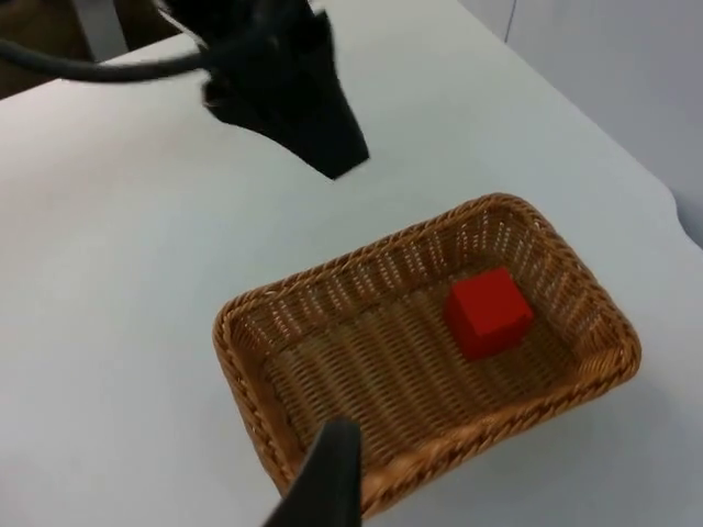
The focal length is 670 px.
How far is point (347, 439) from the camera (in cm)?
10.4
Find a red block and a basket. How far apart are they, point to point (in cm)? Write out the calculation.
Red block: at (489, 315), depth: about 51.9 cm
Basket: at (345, 339), depth: about 56.6 cm
Difference in the image plane: about 11.4 cm
Depth difference = 56.6 - 51.9 = 4.7 cm
Straight-line distance = sqrt(difference in the image plane^2 + depth difference^2) = sqrt(11.4^2 + 4.7^2) = 12.3 cm
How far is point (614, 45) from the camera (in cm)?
66.1
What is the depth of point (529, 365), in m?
0.558
